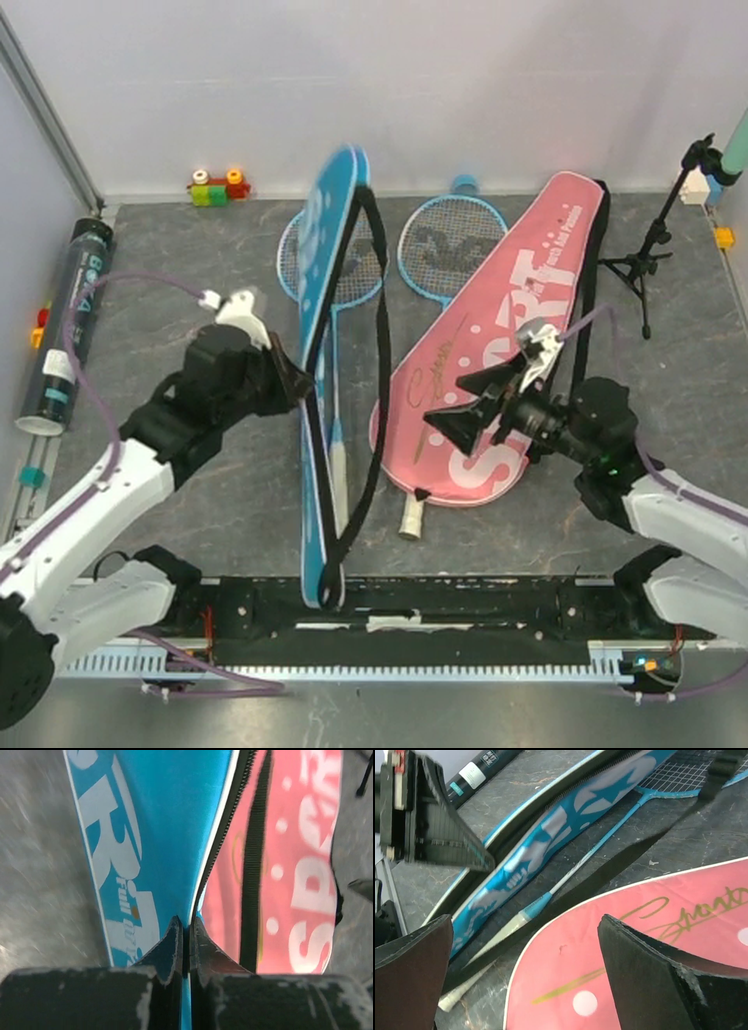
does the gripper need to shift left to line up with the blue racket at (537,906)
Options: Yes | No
No
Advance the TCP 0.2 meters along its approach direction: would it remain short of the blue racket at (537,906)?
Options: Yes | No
No
